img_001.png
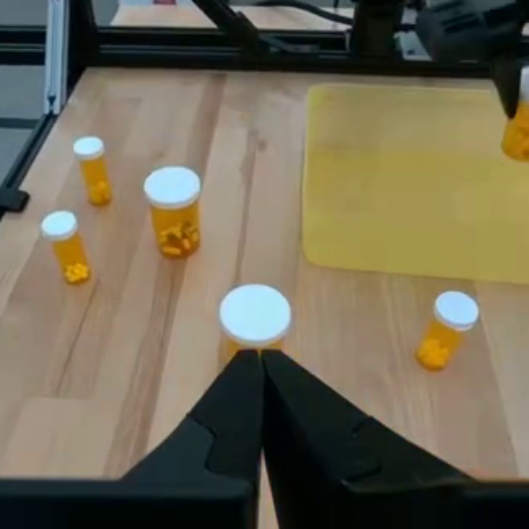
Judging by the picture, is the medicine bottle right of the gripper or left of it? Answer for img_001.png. right
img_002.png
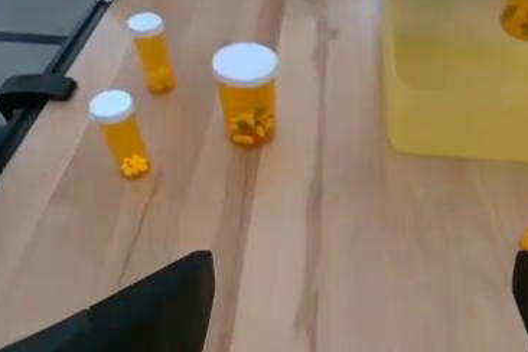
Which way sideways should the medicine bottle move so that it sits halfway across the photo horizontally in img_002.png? right
